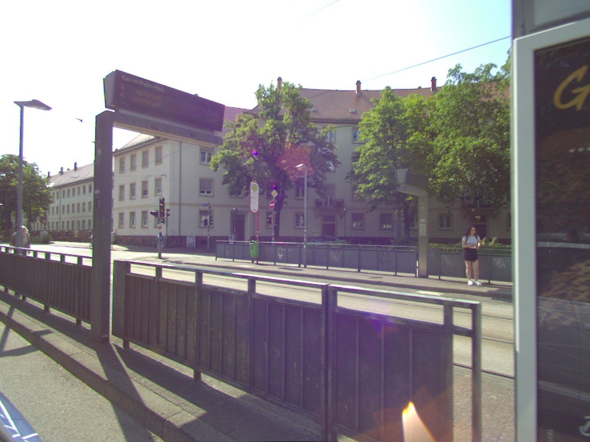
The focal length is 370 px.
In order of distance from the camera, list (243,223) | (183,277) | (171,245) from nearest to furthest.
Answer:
(183,277) < (171,245) < (243,223)

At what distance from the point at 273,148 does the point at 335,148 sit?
6.91 m

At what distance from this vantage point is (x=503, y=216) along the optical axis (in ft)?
120

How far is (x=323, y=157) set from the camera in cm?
3429

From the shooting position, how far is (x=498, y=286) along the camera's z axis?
932cm

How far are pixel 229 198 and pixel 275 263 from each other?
21657mm

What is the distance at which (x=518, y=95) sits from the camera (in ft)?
5.45

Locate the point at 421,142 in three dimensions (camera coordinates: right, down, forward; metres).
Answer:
(7.80, -4.74, 22.75)

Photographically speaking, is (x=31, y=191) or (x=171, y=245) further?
(x=31, y=191)

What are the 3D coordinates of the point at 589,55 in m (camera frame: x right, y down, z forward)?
(1.16, -0.63, 1.46)

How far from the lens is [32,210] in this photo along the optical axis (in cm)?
5058

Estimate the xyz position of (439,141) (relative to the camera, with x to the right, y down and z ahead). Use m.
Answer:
(10.70, -5.75, 27.31)

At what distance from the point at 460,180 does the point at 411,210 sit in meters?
11.6

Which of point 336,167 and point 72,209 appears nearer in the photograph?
point 336,167

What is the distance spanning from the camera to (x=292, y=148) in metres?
34.0

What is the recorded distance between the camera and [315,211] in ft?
127

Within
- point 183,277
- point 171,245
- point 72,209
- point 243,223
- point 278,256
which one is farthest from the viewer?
point 72,209

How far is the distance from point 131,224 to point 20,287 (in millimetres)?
34700

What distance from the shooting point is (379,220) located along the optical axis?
129ft

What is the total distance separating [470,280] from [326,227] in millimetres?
29107

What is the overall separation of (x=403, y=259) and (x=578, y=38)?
1116 centimetres

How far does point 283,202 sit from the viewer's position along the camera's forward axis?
38335 mm
